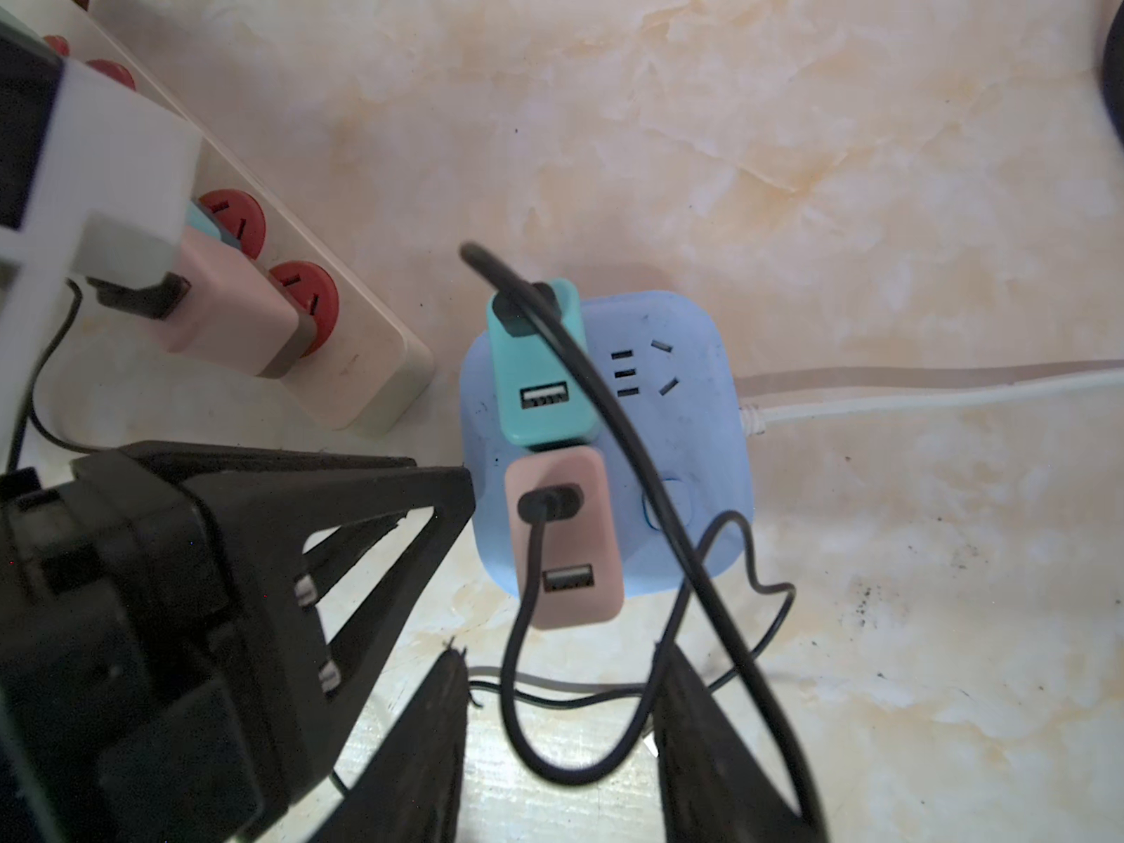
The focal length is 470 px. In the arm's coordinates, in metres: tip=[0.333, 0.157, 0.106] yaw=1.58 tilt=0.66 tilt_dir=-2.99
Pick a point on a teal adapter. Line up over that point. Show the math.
Teal adapter: pixel (545, 408)
Going straight down, the gripper lands at: (571, 646)
Error right in the picture ~ -0.007 m
Error up in the picture ~ 0.054 m
Picture right, in the arm's axes = (cos(yaw), sin(yaw)) = (cos(1.58), sin(1.58)) = (-0.009, 1.000)
Picture up, in the arm's axes = (-sin(yaw), cos(yaw)) = (-1.000, -0.009)
Move = error right * picture right + error up * picture up = -0.007 * (-0.009, 1.000) + 0.054 * (-1.000, -0.009) = (-0.054, -0.007) m
Goal = tip + move = (0.333, 0.157) + (-0.054, -0.007) = (0.279, 0.150) m
Length of the move = sqrt((-0.054)**2 + (-0.007)**2) = 0.054 m
Lined up before the move (within 0.02 m)? 0.054 >= 0.02, so no
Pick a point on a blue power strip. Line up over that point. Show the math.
Blue power strip: pixel (653, 341)
Going straight down, the gripper lands at: (571, 646)
Error right in the picture ~ 0.026 m
Error up in the picture ~ 0.085 m
Picture right, in the arm's axes = (cos(yaw), sin(yaw)) = (cos(1.58), sin(1.58)) = (-0.009, 1.000)
Picture up, in the arm's axes = (-sin(yaw), cos(yaw)) = (-1.000, -0.009)
Move = error right * picture right + error up * picture up = 0.026 * (-0.009, 1.000) + 0.085 * (-1.000, -0.009) = (-0.085, 0.025) m
Goal = tip + move = (0.333, 0.157) + (-0.085, 0.025) = (0.248, 0.182) m
Length of the move = sqrt((-0.085)**2 + 0.025**2) = 0.089 m
Lined up before the move (within 0.02 m)? 0.089 >= 0.02, so no
